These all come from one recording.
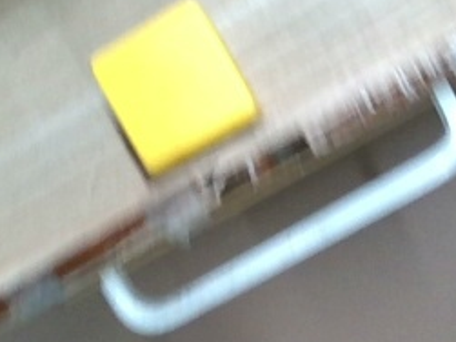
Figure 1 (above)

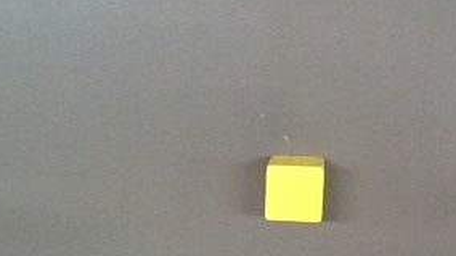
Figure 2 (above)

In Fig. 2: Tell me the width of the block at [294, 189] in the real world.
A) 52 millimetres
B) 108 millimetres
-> A
